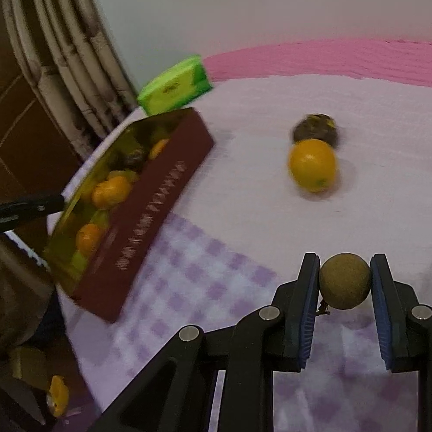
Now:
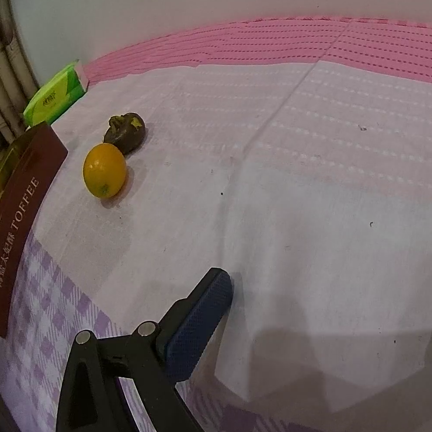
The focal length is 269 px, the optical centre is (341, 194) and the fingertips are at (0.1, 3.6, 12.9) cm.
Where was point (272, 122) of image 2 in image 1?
out of view
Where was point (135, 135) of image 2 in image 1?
[332, 135]
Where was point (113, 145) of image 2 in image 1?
[323, 142]
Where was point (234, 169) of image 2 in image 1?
out of view
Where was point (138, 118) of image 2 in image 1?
[330, 119]
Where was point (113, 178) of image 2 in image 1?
[328, 173]
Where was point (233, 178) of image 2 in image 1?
out of view
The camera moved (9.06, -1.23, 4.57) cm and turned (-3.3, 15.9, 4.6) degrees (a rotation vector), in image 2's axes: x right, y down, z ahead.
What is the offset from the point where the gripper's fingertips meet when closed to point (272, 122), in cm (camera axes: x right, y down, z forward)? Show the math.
Same point in image 1: out of view, so can't triangulate
Estimated depth: about 17.5 cm
Right of the camera: about -4.7 cm
Down from the camera: about -4.9 cm
Offset = (right, down, depth) - fingertips = (-4.7, -4.9, 17.5) - (0.1, 3.6, 12.9) = (-4.8, -8.5, 4.6) cm
If I closed now, would that point be between the fingertips? no
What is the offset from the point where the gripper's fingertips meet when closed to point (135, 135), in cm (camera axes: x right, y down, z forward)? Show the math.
Same point in image 1: (332, 135)
Lens distortion: too large to triangulate
Estimated depth: about 16.2 cm
Right of the camera: about -16.3 cm
Down from the camera: about -4.7 cm
Offset = (right, down, depth) - fingertips = (-16.3, -4.7, 16.2) - (0.1, 3.6, 12.9) = (-16.4, -8.3, 3.3) cm
If I closed now, would that point be between the fingertips? no
